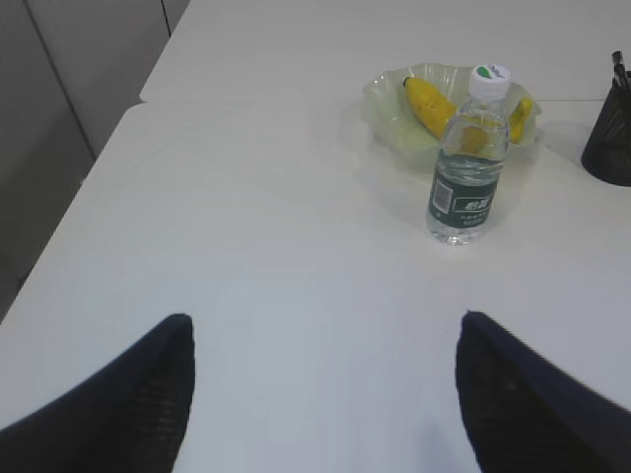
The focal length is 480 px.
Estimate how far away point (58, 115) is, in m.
1.377
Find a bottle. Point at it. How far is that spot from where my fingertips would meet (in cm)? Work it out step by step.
Where the fingertips would meet: pixel (324, 348), depth ≈ 12.0 cm
Bottle: pixel (474, 143), depth ≈ 42.3 cm
Forward = object depth − fingertip depth = 42.3 − 12.0 = 30.3 cm
Right of the fingertips ≈ 13.6 cm
Down from the fingertips ≈ -9.9 cm
Straight-line distance = √(forward² + right² + down²) = √(30.3² + 13.6² + (-9.9)²) = 34.7 cm
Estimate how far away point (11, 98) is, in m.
1.174
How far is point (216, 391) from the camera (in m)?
0.389
